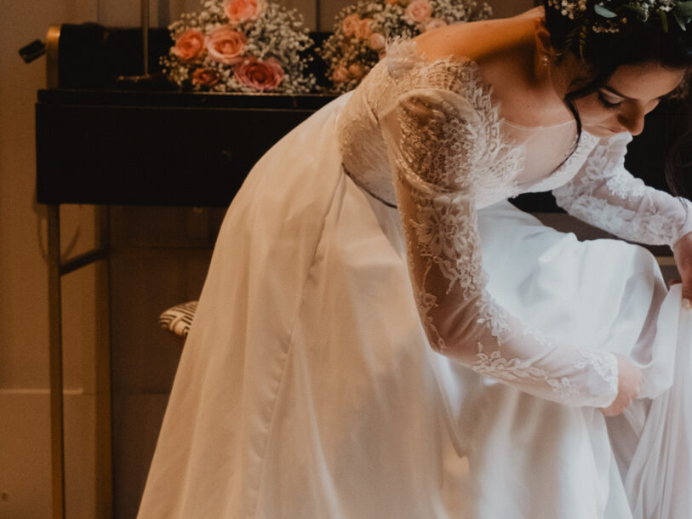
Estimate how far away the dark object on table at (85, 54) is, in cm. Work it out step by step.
Opposite edges: (19, 54), (165, 54)
True size ≈ 30.8 cm
Size in the image = 165 - 19 = 146 px
Focal length ≈ 1460 px
Distance = focal length × true size / size in the image = 1460 × 30.8 / 146 = 308.0 cm
